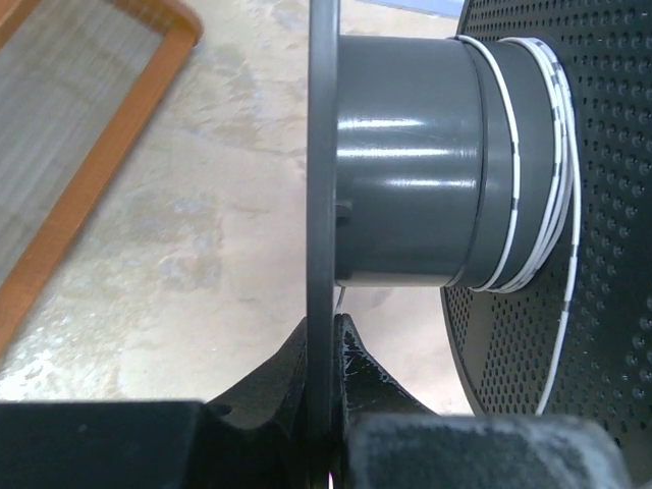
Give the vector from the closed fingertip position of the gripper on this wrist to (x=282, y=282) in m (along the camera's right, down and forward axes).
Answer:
(-0.039, 0.008, 0.244)

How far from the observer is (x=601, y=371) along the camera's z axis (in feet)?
0.319

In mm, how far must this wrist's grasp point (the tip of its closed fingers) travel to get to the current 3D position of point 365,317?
277

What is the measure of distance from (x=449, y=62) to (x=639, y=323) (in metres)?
0.079

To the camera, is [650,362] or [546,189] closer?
[650,362]

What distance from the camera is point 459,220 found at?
11.2 cm

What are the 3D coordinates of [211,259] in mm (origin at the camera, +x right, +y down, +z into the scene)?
(-95, 12, 370)

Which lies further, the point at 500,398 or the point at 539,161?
the point at 500,398

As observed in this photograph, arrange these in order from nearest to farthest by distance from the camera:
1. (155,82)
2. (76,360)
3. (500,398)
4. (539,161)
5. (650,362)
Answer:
(650,362) < (539,161) < (500,398) < (76,360) < (155,82)

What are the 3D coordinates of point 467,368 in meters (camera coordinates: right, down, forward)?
(0.057, 0.050, 0.172)

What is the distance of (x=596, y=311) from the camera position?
0.330ft

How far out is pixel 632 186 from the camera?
0.298 ft

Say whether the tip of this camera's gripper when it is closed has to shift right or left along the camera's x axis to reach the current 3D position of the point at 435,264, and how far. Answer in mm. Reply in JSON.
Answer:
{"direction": "right", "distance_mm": 29}

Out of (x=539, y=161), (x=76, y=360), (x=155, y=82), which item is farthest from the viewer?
(x=155, y=82)

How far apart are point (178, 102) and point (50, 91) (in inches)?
3.64

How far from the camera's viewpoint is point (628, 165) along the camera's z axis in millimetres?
92

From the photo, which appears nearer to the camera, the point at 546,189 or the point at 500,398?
the point at 546,189

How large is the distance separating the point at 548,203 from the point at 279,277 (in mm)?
302

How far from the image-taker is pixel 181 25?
36.9cm

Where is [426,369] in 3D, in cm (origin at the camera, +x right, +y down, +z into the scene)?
(10.2, 12.6, 43.7)

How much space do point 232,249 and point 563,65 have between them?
0.305 m

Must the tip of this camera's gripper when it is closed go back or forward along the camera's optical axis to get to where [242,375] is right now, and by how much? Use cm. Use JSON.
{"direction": "forward", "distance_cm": 21.4}

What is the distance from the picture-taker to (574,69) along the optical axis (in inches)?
4.41

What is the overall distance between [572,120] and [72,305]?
1.095 feet

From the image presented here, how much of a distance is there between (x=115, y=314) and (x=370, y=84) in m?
0.293

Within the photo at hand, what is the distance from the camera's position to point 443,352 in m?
0.449

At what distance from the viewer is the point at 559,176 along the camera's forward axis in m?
0.108
